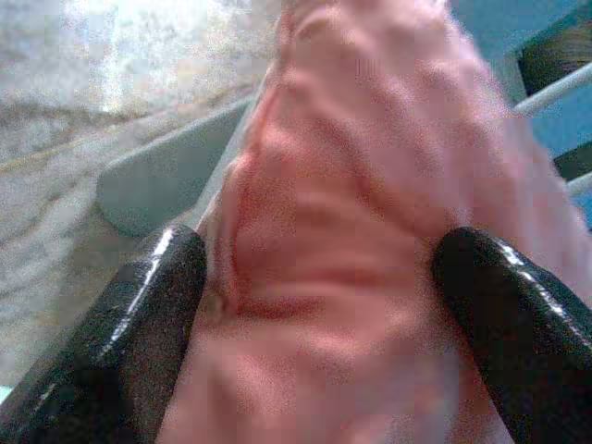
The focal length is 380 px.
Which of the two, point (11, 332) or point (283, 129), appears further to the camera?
point (11, 332)

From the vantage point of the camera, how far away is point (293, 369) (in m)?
0.080

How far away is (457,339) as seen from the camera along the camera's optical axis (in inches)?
3.84

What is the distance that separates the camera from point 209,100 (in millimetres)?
561

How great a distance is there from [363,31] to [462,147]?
0.046 meters

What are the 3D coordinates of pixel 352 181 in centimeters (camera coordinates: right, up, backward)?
(1.4, 1.1, -10.2)

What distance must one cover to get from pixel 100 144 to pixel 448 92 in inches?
16.45

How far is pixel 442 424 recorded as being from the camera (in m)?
0.088

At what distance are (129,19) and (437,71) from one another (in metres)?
0.524

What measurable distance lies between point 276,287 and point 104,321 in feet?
0.140

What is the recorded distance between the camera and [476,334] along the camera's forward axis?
0.271ft

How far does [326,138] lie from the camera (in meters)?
0.104

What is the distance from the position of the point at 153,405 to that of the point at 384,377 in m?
0.048

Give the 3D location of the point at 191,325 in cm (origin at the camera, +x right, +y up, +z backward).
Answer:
(-2.7, -2.5, -9.2)

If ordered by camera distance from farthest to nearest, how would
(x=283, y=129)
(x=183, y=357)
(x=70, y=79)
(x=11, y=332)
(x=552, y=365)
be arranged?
(x=70, y=79) > (x=11, y=332) > (x=283, y=129) > (x=183, y=357) > (x=552, y=365)

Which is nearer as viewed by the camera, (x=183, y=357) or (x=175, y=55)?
(x=183, y=357)

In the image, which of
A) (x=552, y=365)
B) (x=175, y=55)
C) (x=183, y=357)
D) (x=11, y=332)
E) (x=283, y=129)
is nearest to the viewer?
(x=552, y=365)

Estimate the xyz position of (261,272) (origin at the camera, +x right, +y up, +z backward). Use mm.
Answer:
(-10, -13, -98)

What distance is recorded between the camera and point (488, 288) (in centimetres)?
8.1

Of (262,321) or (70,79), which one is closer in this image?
(262,321)

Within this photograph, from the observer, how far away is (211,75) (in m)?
0.578

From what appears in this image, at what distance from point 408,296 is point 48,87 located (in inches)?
18.09

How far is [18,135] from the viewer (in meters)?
0.372
